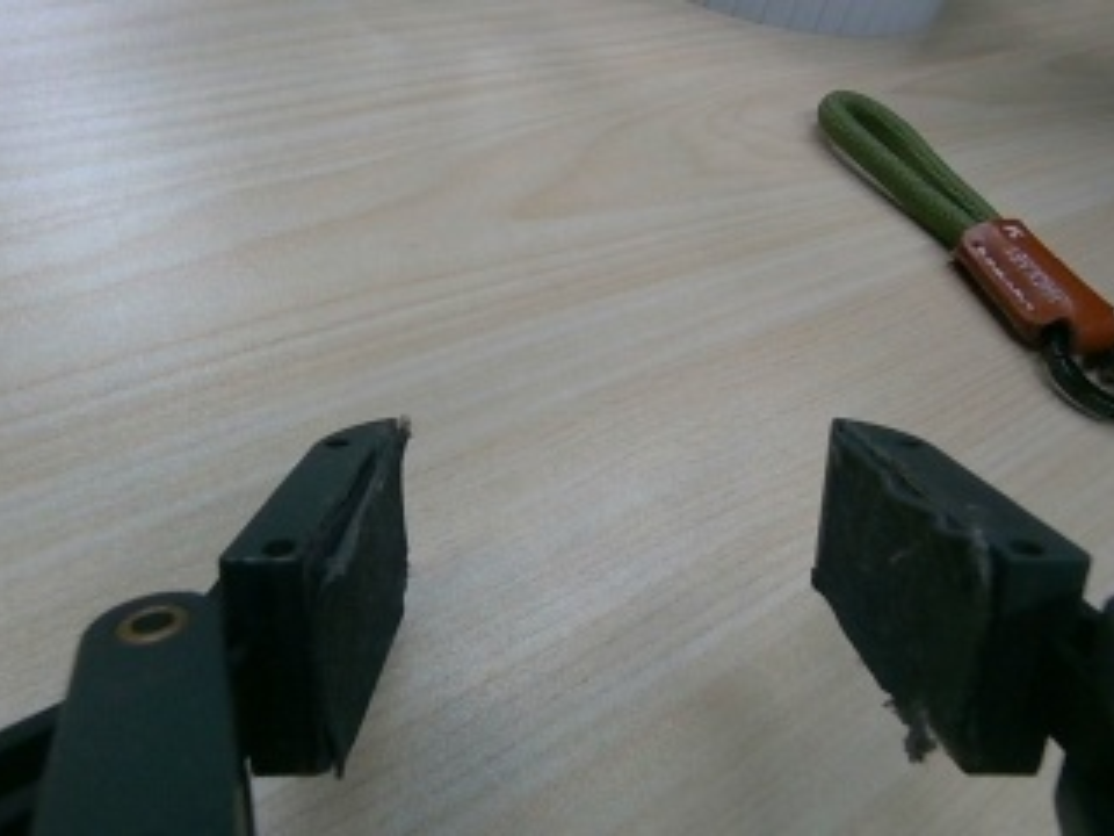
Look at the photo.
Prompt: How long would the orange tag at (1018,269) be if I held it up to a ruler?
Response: 4.1 cm

